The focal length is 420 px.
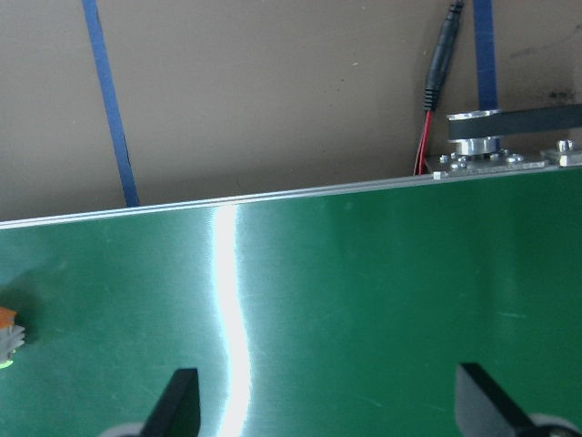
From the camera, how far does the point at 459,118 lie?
0.215 m

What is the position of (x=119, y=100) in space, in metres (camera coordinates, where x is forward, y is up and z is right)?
(0.291, 0.081, -0.121)

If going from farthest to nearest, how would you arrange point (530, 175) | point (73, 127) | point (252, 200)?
1. point (73, 127)
2. point (252, 200)
3. point (530, 175)

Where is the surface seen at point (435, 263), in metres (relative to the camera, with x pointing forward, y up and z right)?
(0.208, -0.023, 0.069)

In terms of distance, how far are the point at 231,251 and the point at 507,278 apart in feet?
0.461

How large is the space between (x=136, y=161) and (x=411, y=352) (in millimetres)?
220

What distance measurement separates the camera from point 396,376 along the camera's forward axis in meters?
0.226

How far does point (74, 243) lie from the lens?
0.249 m

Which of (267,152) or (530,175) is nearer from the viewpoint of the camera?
(530,175)

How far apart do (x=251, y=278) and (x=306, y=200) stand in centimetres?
5.5

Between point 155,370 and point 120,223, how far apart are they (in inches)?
3.68

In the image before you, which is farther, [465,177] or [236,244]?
[236,244]

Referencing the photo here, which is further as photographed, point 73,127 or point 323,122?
point 73,127

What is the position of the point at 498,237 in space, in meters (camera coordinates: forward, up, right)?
(0.199, -0.009, 0.096)

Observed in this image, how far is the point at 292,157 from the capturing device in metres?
0.276

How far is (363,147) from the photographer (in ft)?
0.872

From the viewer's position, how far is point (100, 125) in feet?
0.977

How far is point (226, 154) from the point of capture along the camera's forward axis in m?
0.284

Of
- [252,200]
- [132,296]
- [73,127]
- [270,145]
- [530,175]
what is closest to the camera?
[530,175]

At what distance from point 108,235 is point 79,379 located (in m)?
0.104

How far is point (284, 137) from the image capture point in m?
0.274

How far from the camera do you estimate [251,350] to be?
0.793ft

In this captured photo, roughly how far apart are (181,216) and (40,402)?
17.4cm
